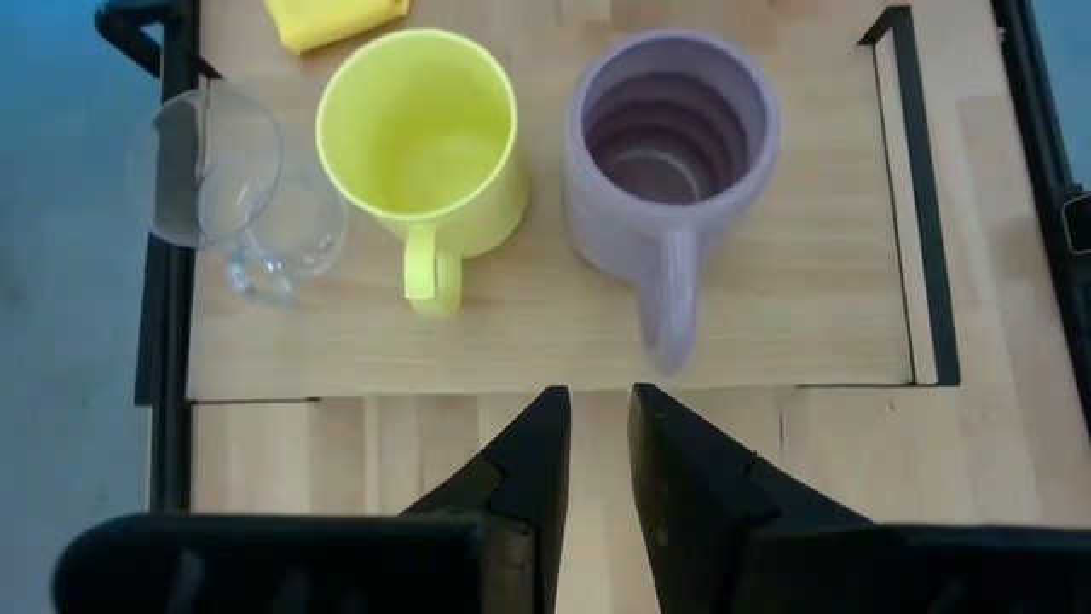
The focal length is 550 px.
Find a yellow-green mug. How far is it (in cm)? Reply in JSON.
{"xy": [418, 120], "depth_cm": 28.5}
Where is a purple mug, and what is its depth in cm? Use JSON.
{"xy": [672, 127], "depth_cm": 27.2}
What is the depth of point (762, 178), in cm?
21.2
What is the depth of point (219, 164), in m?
0.28
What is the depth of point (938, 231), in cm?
30.1
